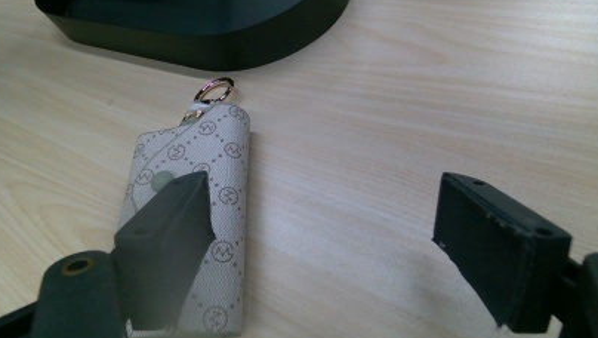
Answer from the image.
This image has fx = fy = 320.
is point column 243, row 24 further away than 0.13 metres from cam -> Yep.
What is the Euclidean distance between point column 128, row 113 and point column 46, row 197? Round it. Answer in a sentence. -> The 3D distance between point column 128, row 113 and point column 46, row 197 comes to 0.07 metres.
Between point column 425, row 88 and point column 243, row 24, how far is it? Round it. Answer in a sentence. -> The segment joining point column 243, row 24 and point column 425, row 88 has a length of 0.14 metres.
